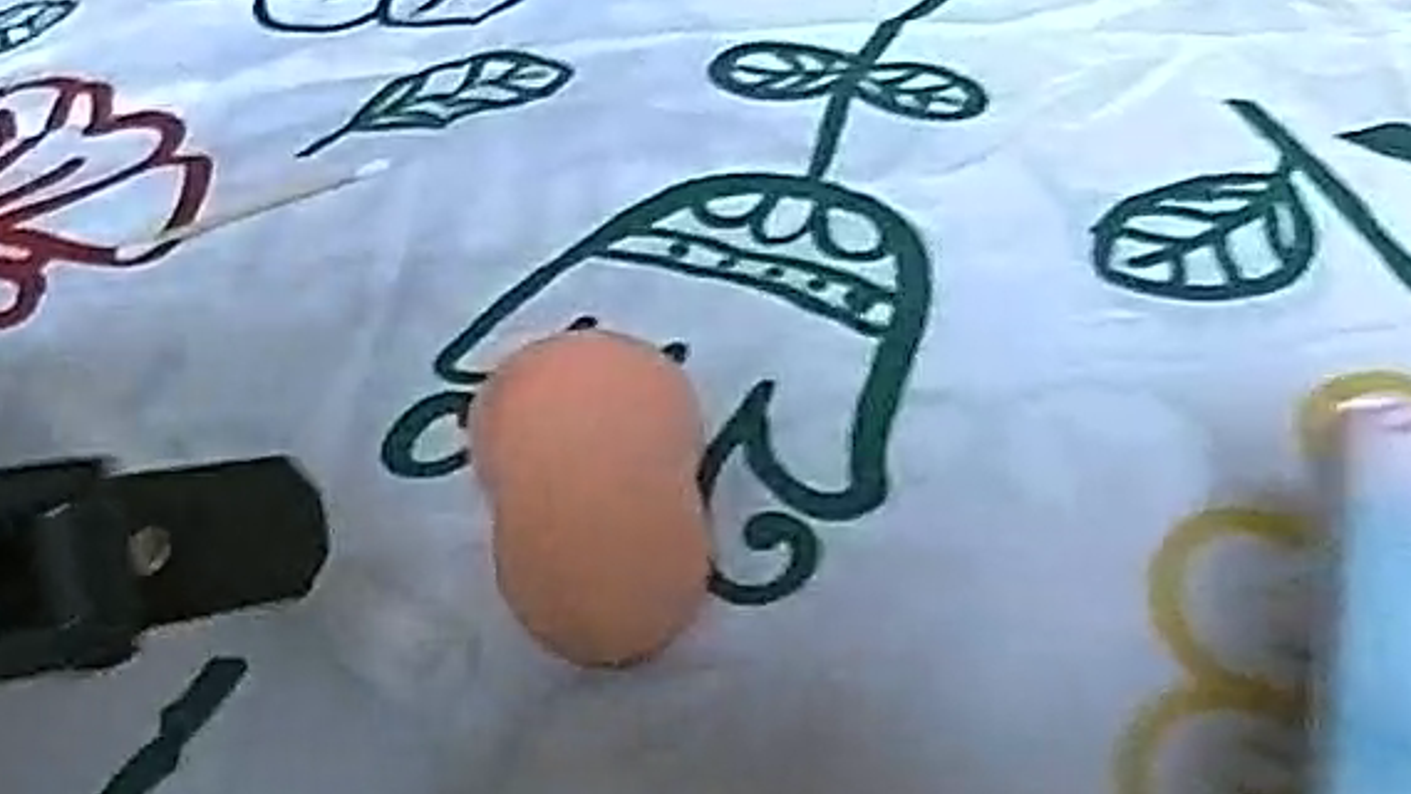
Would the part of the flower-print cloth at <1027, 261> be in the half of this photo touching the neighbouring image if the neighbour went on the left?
no
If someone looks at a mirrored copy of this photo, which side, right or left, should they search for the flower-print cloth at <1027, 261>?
left
